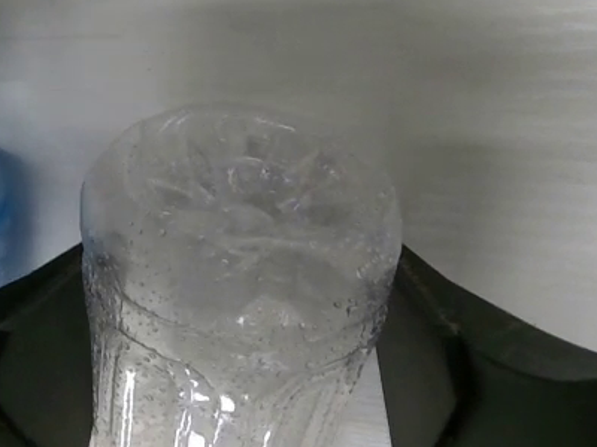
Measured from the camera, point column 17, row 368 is 87 mm away.
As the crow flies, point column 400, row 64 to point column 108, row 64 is 71 mm.
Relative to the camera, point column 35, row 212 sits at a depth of 171 mm.
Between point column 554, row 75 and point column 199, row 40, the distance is 77 mm.
